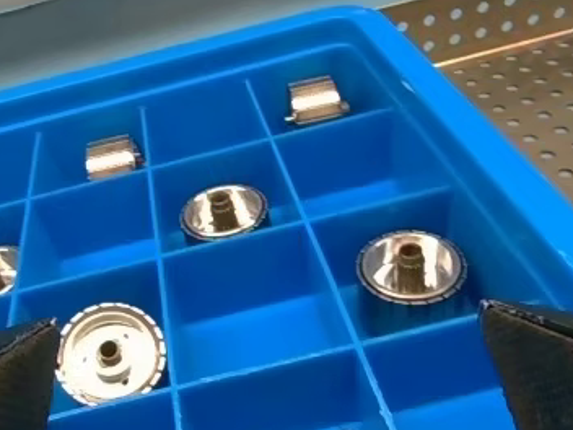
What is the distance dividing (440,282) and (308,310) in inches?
2.09

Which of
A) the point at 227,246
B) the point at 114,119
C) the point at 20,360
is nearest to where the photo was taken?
the point at 20,360

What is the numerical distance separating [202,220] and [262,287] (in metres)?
0.04

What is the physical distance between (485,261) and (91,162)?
0.573 ft

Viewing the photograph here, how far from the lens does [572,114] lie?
363 mm

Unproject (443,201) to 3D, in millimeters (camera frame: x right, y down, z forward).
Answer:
(57, -5, 245)

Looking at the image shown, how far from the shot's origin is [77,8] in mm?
532

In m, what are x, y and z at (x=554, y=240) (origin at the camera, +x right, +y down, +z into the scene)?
(0.073, 0.007, 0.187)

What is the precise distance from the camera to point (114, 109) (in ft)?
0.97

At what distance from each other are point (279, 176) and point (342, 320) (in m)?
0.09

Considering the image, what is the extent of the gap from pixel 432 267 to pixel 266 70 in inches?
5.13

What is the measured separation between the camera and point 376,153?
29.6 cm

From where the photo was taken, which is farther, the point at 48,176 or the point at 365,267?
the point at 48,176

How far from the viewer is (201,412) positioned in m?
0.20

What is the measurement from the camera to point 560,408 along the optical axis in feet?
0.28

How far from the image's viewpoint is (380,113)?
11.25 inches

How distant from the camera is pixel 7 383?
0.08 meters

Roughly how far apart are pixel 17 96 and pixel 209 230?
11.4 cm

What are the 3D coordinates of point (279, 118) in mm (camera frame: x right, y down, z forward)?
(-4, -47, 320)

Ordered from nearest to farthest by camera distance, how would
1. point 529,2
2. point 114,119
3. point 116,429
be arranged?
1. point 116,429
2. point 114,119
3. point 529,2

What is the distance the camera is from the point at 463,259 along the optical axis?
232mm

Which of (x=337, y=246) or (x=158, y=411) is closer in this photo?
(x=158, y=411)
